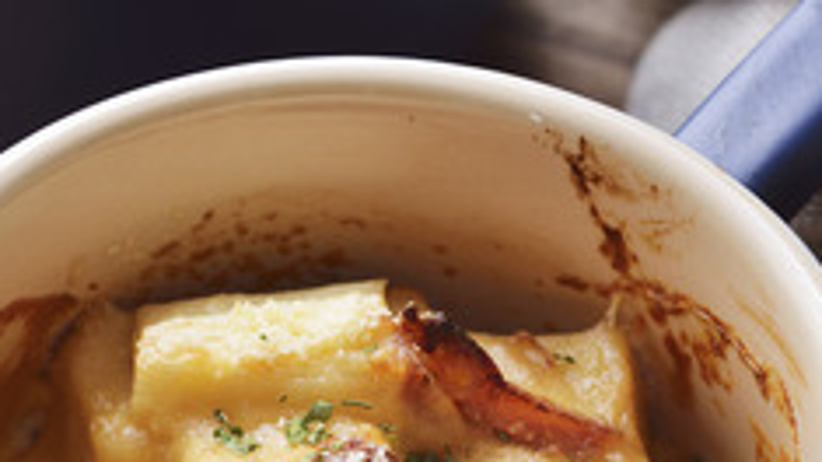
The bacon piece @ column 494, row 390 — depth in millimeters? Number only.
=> 526
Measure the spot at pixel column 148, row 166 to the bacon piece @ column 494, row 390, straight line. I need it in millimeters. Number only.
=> 55
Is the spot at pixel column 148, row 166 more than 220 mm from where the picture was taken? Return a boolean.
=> true
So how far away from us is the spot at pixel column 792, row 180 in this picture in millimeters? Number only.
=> 549
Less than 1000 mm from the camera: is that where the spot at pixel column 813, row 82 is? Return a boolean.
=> true
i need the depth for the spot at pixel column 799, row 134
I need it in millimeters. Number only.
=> 550
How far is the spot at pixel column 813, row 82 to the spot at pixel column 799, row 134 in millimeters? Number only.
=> 12
